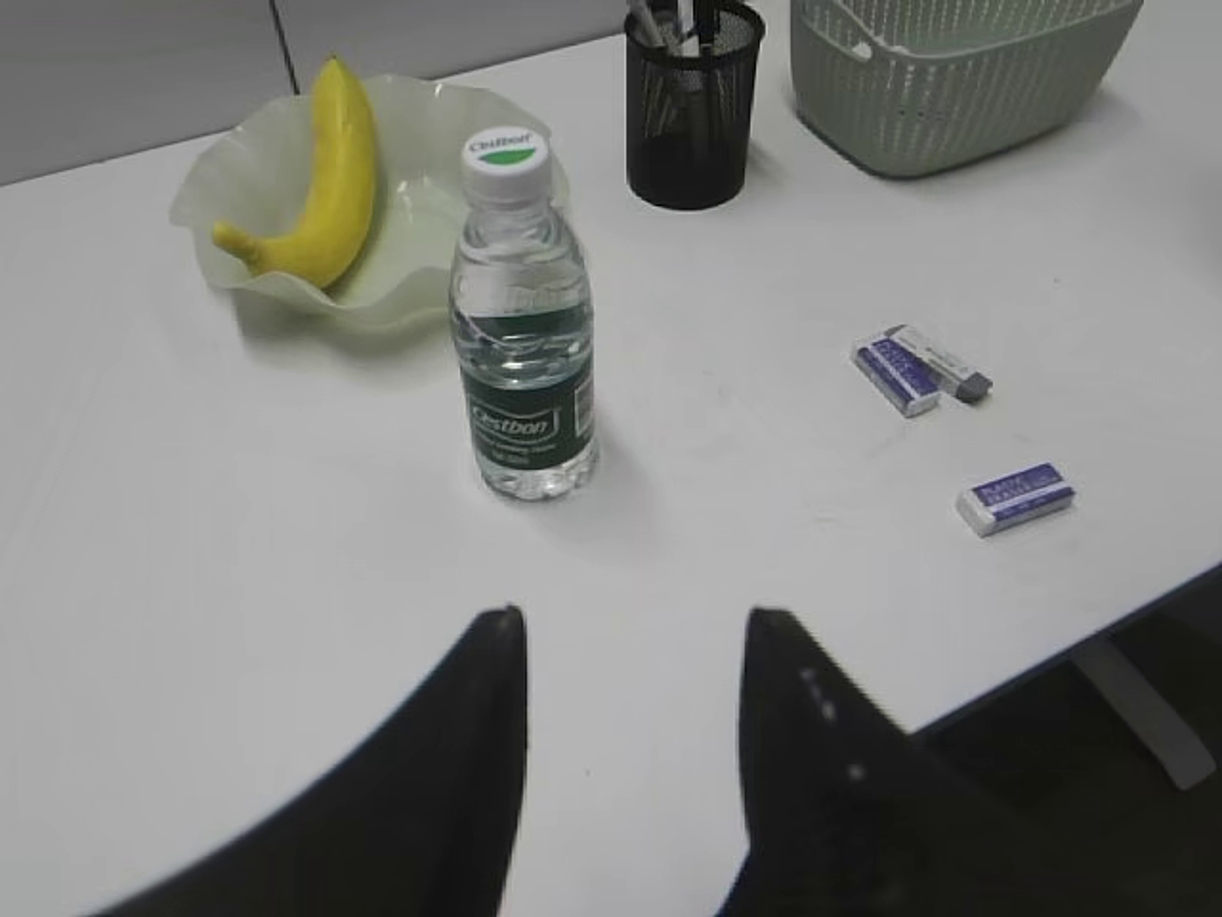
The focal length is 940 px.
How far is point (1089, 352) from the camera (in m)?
0.50
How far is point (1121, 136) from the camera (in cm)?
63.2
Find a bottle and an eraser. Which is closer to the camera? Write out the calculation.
Bottle: pixel (520, 285), depth ~ 35.1 cm
Eraser: pixel (1037, 491), depth ~ 42.6 cm
Comparison: 35.1 < 42.6
Closer to the camera: bottle
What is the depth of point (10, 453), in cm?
46.1
